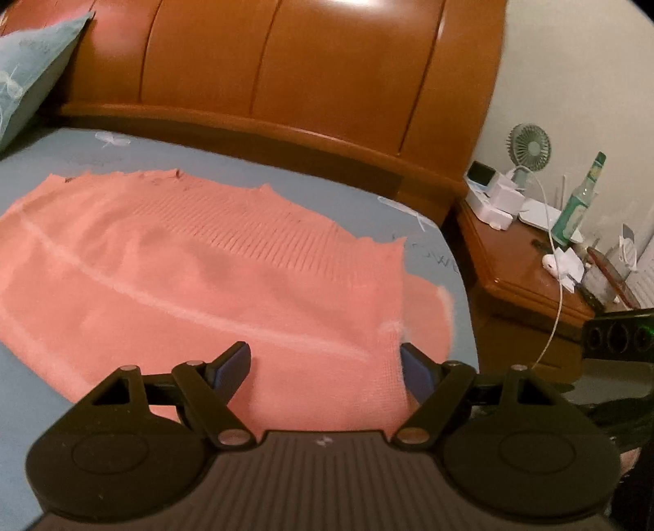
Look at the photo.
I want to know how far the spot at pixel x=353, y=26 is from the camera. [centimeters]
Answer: 35.0 cm
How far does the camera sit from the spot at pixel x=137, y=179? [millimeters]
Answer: 316 mm
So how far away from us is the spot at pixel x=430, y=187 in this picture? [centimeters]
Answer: 45.4 cm
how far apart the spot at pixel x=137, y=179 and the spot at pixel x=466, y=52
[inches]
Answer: 20.2 in
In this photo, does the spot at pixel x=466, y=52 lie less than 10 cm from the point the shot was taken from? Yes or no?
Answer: No
